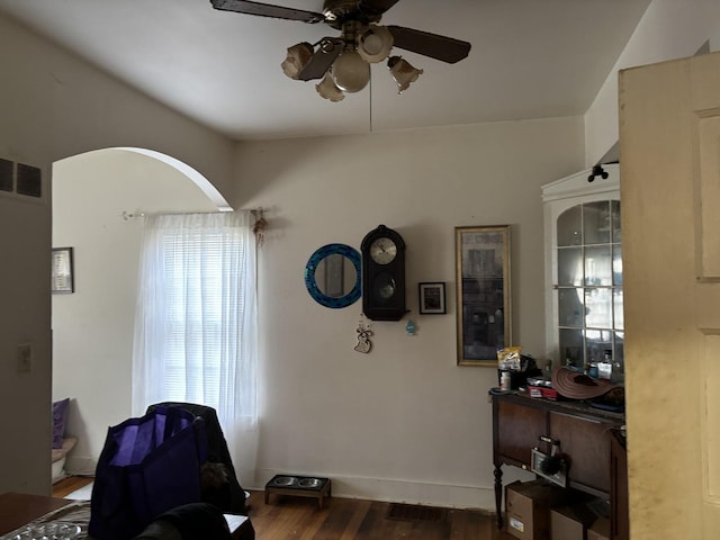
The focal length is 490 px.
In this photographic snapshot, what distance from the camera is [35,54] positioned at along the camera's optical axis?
6.36 ft

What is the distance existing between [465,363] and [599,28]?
1.95 meters

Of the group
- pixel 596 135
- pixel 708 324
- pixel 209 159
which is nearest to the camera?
pixel 708 324

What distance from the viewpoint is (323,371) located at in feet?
10.9

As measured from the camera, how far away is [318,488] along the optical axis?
3.07m

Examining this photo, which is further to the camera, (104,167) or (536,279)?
(104,167)

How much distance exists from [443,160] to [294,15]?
187cm

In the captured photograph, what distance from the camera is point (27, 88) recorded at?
1.90 m

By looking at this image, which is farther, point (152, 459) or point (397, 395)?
point (397, 395)

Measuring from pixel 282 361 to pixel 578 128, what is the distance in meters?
2.44

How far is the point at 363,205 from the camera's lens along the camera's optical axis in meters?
3.26

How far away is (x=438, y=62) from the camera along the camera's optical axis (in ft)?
7.30

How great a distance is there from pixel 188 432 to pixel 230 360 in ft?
7.32

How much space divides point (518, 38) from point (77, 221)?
3351 millimetres

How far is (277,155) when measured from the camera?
343cm

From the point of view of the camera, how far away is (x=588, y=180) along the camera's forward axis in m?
2.59

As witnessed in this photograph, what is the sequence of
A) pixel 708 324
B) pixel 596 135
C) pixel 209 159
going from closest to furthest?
pixel 708 324 → pixel 596 135 → pixel 209 159

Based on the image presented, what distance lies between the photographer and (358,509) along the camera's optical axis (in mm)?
3053

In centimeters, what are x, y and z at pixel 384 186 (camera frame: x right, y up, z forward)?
(16, 56, 324)

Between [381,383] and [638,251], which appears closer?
[638,251]

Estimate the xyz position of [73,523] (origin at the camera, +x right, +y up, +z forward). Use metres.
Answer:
(-0.72, -0.64, 1.22)

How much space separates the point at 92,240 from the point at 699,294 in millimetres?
3822

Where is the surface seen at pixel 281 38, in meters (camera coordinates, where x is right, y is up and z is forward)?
(-0.32, 0.95, 1.99)
